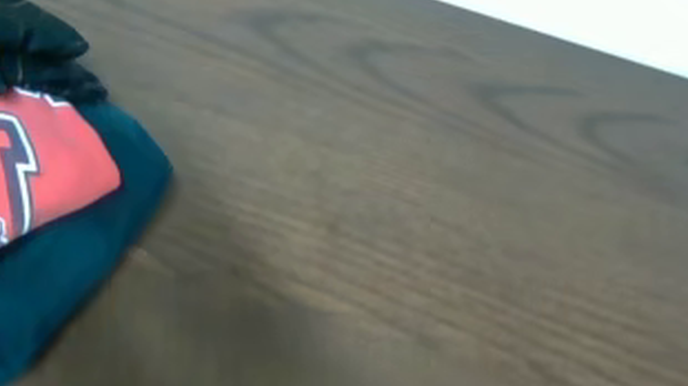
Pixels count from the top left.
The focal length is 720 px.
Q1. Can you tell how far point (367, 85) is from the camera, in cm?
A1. 60.3

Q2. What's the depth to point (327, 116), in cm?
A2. 57.1

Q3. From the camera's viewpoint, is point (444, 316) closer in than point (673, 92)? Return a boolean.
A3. True

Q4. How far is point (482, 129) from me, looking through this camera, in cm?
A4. 61.5

